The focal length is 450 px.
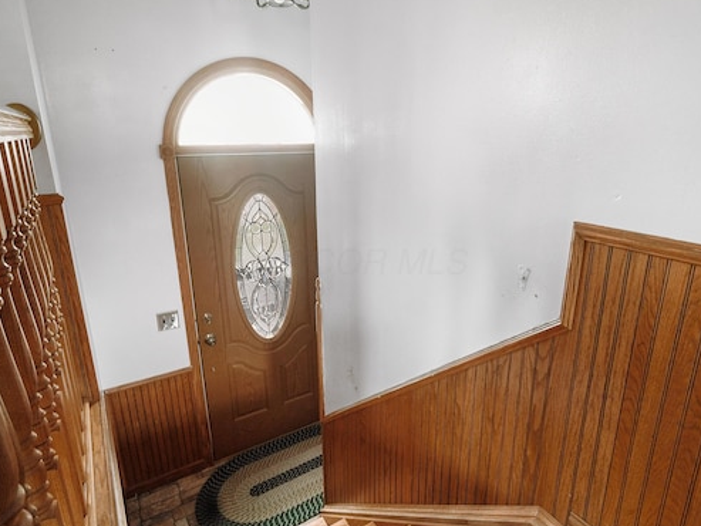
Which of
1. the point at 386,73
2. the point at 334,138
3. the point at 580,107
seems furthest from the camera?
the point at 334,138

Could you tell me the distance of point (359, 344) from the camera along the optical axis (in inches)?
99.1

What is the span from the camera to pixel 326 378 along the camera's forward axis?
288 cm

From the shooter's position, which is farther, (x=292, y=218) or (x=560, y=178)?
(x=292, y=218)

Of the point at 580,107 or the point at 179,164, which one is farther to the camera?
the point at 179,164

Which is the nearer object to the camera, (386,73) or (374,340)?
(386,73)

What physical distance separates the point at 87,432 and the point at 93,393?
1.85ft

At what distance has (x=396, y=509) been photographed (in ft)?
7.57

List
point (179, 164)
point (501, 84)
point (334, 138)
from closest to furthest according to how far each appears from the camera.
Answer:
point (501, 84) < point (334, 138) < point (179, 164)

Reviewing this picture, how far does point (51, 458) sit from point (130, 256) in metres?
2.12

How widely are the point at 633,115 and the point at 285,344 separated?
291 centimetres

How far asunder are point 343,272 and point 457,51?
1302 mm

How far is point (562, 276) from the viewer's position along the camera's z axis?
1.35m

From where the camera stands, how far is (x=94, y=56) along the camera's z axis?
99.1 inches

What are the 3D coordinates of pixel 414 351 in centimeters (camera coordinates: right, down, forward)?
(30, 41, 209)

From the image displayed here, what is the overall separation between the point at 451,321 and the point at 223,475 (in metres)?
2.42

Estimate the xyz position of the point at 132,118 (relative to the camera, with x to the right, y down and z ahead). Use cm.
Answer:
(-124, -83, 268)

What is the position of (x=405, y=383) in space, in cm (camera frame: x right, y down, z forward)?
(27, 57, 213)

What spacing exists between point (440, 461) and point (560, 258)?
1.13 meters

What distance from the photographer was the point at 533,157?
1.39 metres

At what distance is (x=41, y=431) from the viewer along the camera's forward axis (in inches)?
34.9

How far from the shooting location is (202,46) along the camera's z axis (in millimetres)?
2764

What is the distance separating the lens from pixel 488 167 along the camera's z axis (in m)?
1.56
